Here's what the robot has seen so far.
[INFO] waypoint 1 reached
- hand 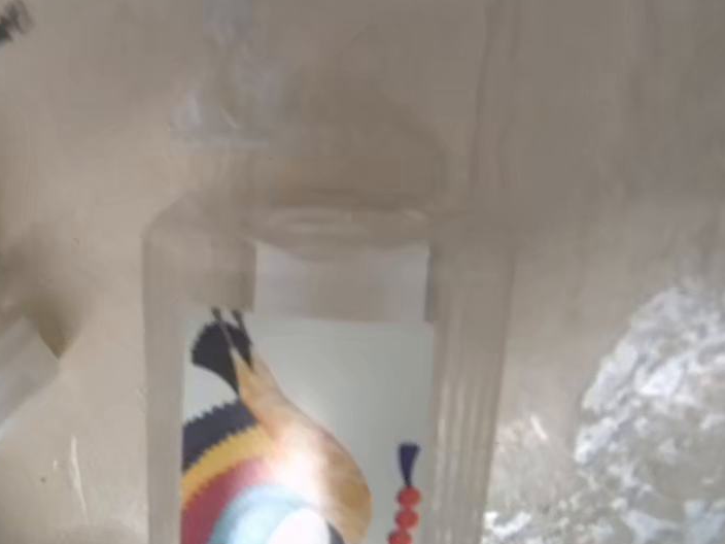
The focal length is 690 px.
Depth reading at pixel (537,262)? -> Measured from the camera, pixel (537,262) is 171 mm away.
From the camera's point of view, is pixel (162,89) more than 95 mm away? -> yes
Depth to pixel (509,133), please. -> Pixel (509,133) is at a depth of 165 mm.
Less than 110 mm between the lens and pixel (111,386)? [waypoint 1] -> no
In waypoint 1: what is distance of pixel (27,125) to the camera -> Pixel (27,125) lies at roughly 164 mm from the camera.
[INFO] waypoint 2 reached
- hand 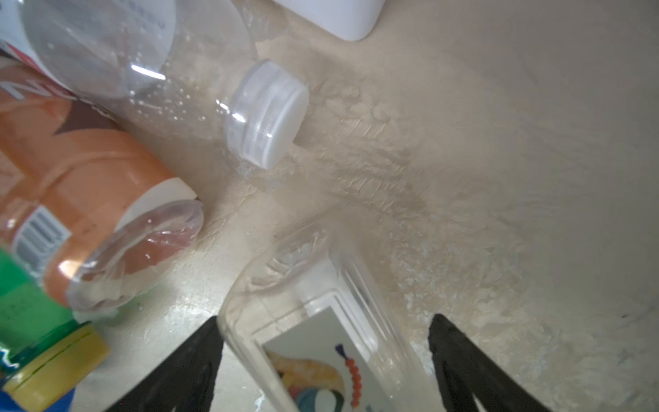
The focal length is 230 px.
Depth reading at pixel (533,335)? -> Measured from the camera, pixel (533,335) is 152 mm away.
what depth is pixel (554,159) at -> In this image, the depth of pixel (554,159) is roughly 146 mm.
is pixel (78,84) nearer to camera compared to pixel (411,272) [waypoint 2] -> yes
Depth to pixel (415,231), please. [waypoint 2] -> The photo places pixel (415,231) at a depth of 143 mm.
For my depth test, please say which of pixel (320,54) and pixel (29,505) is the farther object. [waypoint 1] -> Between pixel (29,505) and pixel (320,54), the one that lies farther from the camera is pixel (29,505).
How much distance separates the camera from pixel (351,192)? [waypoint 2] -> From the lens, pixel (351,192) is about 140 mm away.
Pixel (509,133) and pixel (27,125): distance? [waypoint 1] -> Measured in 3D, the distance from pixel (509,133) to pixel (27,125) is 113 mm.
